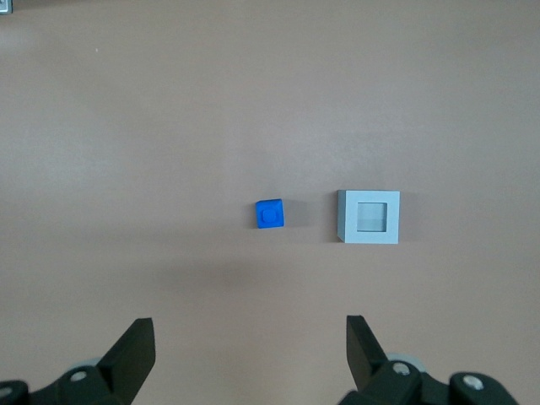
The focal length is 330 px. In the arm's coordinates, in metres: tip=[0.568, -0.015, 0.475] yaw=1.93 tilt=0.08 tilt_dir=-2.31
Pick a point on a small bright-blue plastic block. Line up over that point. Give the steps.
Small bright-blue plastic block: at (268, 210)
Going straight down, the gripper lands at: (278, 219)
Offset right in the image ≈ -0.016 m
Offset up in the image ≈ 0.017 m
Image right, in the arm's axes = (cos(yaw), sin(yaw)) = (cos(1.93), sin(1.93)) = (-0.352, 0.936)
Image up, in the arm's axes = (-sin(yaw), cos(yaw)) = (-0.936, -0.352)
Move = offset right * image right + offset up * image up = -0.016 * (-0.352, 0.936) + 0.017 * (-0.936, -0.352) = (-0.010, -0.021) m
New position = tip + move = (0.568, -0.015) + (-0.010, -0.021) = (0.558, -0.036) m
Length of the move = sqrt((-0.010)^2 + (-0.021)^2) = 0.023 m
Lined up to begin with (within 0.02 m)? 0.023 >= 0.02, so no
